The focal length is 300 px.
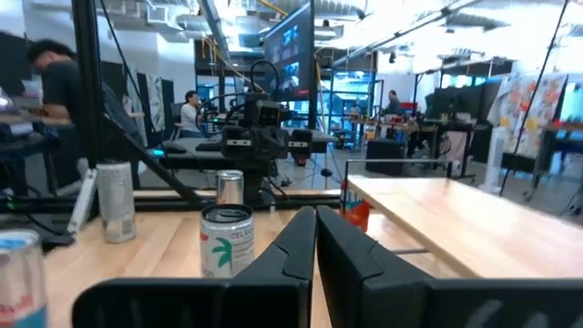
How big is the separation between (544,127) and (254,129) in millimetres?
4346

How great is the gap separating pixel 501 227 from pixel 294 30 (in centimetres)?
112.5

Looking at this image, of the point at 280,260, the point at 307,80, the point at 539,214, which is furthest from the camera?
the point at 307,80

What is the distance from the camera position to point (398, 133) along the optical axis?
484.9 cm

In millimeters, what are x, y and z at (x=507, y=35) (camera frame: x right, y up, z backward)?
(3271, 1959, -4395)

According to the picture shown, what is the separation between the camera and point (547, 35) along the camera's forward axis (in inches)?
164.56

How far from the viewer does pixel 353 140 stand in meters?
4.988

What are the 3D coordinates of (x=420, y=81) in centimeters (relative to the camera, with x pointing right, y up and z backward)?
(215.7, 140.5, -486.7)

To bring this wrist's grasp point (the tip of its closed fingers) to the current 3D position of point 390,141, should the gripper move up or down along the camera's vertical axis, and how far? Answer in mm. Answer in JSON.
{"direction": "up", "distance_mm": 394}

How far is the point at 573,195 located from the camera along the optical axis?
138.93 inches

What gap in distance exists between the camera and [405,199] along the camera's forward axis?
0.421 metres

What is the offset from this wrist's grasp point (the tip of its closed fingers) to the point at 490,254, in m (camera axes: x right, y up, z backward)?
(0.171, -0.061, -0.157)

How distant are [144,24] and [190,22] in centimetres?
71.6

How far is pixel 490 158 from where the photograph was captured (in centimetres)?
386.2

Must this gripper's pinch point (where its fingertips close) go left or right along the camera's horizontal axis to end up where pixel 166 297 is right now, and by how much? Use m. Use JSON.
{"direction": "left", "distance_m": 0.025}

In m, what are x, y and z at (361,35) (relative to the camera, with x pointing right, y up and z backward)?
(1.149, 2.102, -4.746)

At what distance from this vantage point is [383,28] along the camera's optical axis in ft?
15.226

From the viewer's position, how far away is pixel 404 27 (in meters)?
4.544

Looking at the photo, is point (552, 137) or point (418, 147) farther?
point (418, 147)

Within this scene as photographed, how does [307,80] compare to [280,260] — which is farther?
[307,80]

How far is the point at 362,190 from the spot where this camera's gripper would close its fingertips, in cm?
36.3

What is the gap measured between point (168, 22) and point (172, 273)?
5.007m

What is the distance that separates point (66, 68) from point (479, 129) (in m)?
4.601

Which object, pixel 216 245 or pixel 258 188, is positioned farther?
pixel 258 188

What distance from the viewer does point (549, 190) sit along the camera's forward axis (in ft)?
12.112

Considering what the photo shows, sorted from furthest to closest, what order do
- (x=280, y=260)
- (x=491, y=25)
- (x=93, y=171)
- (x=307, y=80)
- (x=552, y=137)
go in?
(x=491, y=25) → (x=552, y=137) → (x=307, y=80) → (x=93, y=171) → (x=280, y=260)
